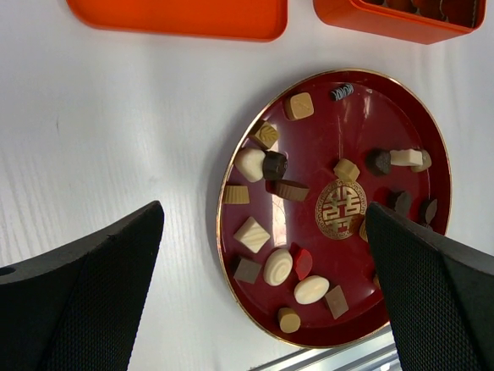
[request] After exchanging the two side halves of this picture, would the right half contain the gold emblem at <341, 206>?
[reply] no
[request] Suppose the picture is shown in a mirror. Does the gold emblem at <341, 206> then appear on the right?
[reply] no
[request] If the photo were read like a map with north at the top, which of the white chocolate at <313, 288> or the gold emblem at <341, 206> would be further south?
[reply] the white chocolate
